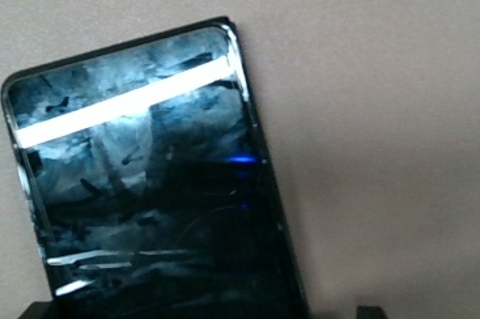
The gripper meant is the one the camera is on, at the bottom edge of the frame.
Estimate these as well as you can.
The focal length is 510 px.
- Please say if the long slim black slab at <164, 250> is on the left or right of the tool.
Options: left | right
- left
